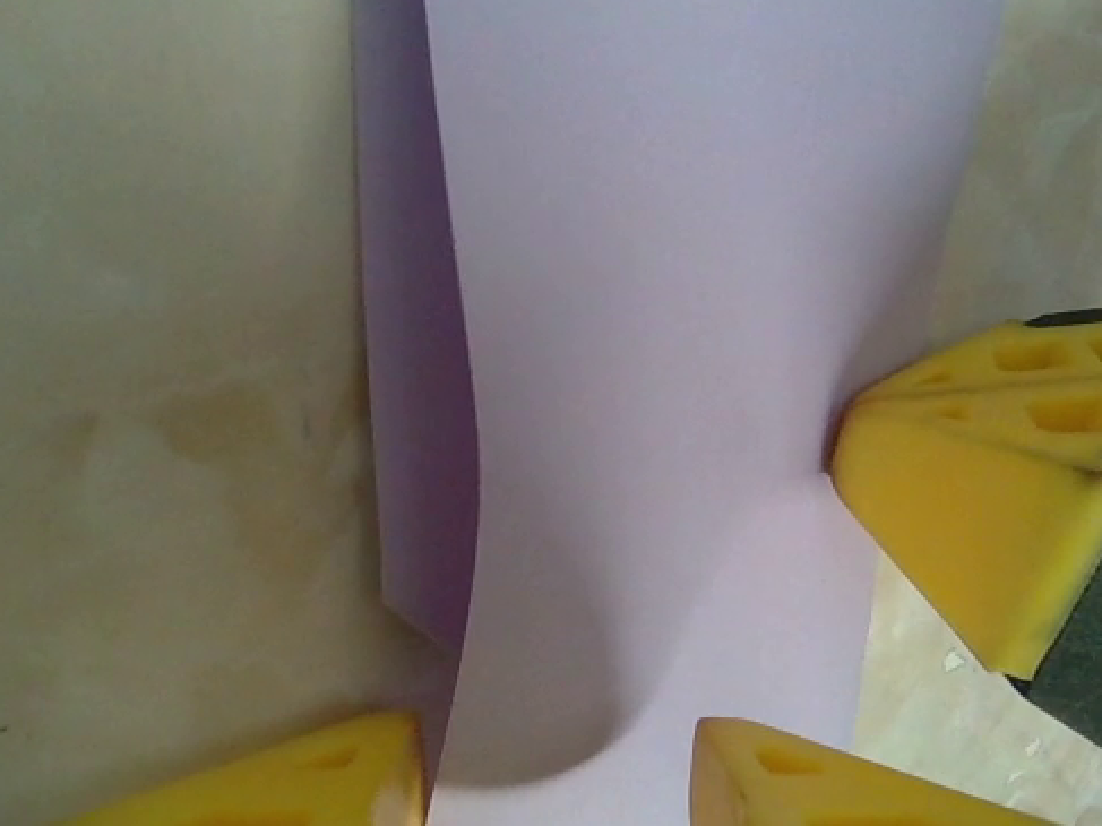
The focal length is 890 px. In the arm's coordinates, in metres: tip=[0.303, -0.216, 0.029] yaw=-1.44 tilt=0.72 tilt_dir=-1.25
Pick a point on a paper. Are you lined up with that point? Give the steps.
Paper: pixel (702, 225)
Where the gripper would land if lowered vertically: (476, 696)
Error right in the image ≈ 0.032 m
Error up in the image ≈ 0.052 m
Image right, in the arm's axes = (cos(yaw), sin(yaw)) = (cos(-1.44), sin(-1.44)) = (0.130, -0.991)
Image up, in the arm's axes = (-sin(yaw), cos(yaw)) = (0.991, 0.130)
Move = error right × image right + error up × image up = 0.032 × (0.130, -0.991) + 0.052 × (0.991, 0.130) = (0.056, -0.025) m
New position = tip + move = (0.303, -0.216) + (0.056, -0.025) = (0.359, -0.241) m
Distance to move = √(0.056² + (-0.025)²) = 0.061 m
Lined up (within 0.02 m)? 0.061 ≥ 0.02, so no
